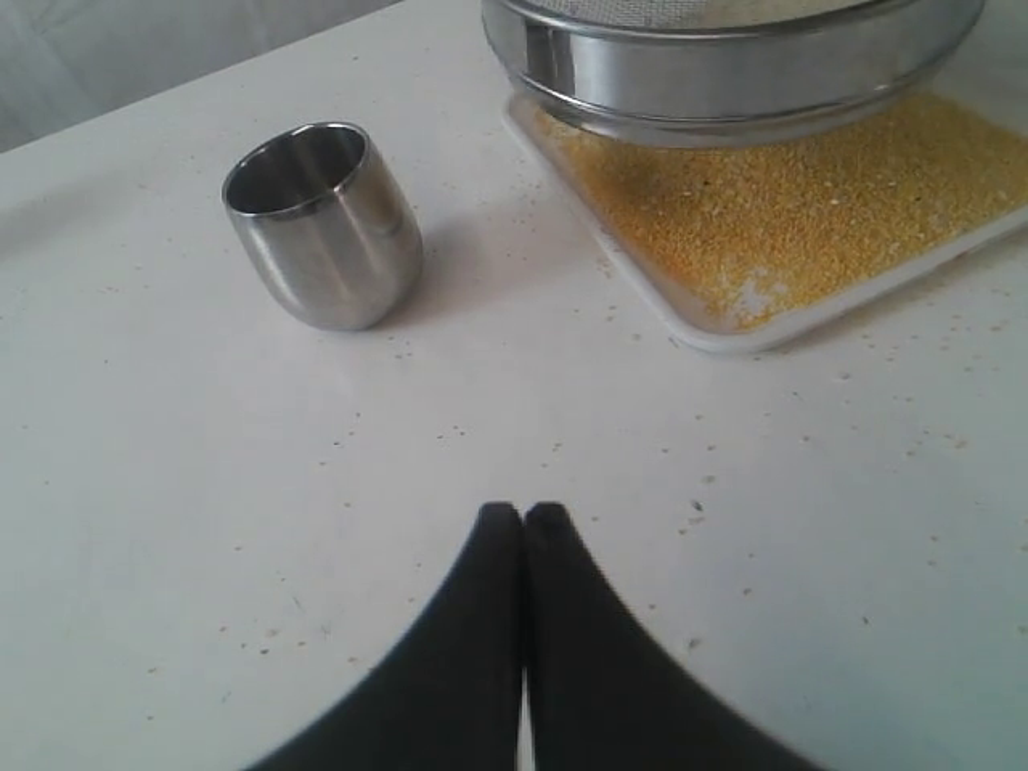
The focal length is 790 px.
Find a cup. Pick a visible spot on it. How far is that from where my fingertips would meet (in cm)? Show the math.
Where the fingertips would meet: at (523, 560), depth ≈ 12.0 cm
Cup: at (322, 225), depth ≈ 32.0 cm
Forward = object depth − fingertip depth = 32.0 − 12.0 = 20.0 cm
Right of the fingertips ≈ -7.9 cm
Down from the fingertips ≈ -8.2 cm
Distance = √(forward² + right² + down²) = √(20.0² + (-7.9)² + (-8.2)²) = 23.0 cm
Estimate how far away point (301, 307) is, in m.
0.350
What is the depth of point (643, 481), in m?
0.276
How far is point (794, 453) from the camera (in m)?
0.269
